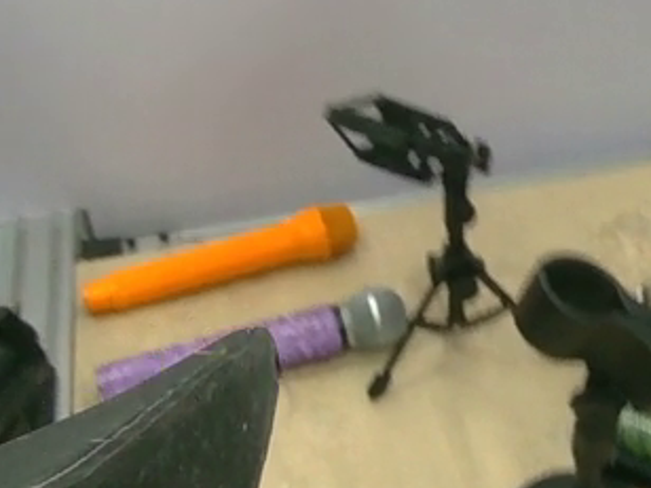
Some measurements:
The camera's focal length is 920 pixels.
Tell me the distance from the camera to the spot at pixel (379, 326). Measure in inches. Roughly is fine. 29 in
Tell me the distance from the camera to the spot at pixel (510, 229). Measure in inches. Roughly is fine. 34 in
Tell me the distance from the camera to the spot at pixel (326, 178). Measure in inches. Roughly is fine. 38 in
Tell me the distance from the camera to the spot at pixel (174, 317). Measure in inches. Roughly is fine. 32 in
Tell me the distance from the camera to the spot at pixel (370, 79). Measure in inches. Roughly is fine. 35 in
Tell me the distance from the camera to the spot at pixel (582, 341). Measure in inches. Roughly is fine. 18 in
